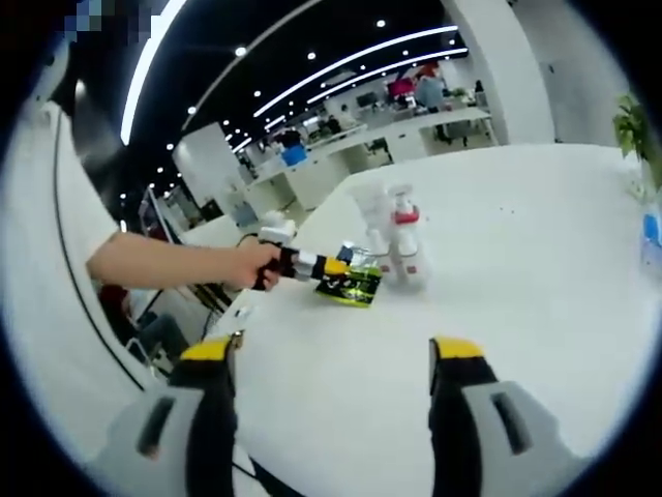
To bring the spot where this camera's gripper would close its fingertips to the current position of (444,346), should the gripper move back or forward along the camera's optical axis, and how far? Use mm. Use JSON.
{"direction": "back", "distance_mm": 46}

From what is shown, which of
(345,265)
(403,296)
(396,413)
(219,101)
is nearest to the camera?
(396,413)

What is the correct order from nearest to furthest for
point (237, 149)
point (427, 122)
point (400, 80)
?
1. point (427, 122)
2. point (400, 80)
3. point (237, 149)

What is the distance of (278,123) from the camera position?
476.0 cm

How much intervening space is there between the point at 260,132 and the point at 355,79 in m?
2.90

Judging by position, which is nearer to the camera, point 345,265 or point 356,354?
point 356,354

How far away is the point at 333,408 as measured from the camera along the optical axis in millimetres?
233

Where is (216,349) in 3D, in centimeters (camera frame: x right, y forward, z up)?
(-5.7, 8.7, -5.1)

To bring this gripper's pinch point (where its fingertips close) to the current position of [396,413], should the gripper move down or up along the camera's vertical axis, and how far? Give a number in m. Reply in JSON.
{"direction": "down", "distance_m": 0.147}

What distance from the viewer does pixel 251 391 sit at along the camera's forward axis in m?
0.30

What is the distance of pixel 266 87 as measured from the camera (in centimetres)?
367.8

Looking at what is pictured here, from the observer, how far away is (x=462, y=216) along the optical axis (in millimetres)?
444

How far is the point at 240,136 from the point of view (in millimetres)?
4416

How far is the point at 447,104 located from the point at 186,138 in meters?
4.70

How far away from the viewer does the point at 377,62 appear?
4070 mm

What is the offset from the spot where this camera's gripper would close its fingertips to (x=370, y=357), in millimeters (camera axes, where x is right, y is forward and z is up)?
(44, 154, -107)

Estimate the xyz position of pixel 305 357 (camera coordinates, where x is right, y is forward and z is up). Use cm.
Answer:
(-4.5, 32.7, -18.7)

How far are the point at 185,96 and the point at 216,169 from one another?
5.758 feet

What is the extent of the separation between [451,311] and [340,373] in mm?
189

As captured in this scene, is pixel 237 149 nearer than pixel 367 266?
No

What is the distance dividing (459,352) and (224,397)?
3.91 inches

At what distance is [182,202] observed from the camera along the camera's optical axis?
4010mm

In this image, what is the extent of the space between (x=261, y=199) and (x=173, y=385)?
12.611ft

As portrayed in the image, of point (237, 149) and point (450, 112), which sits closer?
point (450, 112)

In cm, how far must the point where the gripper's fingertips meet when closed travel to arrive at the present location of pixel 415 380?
17.7

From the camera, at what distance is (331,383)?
0.27 meters

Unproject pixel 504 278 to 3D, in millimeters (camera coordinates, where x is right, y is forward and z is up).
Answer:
(280, 269, -53)
